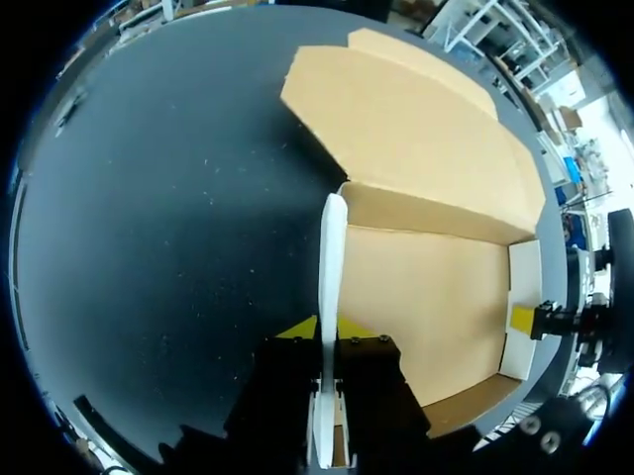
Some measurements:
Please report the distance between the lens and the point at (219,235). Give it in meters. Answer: 0.104 meters
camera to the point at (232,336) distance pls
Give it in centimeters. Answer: 9.7 centimeters
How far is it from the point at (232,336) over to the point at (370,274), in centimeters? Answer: 8.5 centimeters
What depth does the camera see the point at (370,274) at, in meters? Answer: 0.115 meters
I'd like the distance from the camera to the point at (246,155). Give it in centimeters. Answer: 11.4 centimeters
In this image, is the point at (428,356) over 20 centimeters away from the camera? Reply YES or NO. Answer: NO
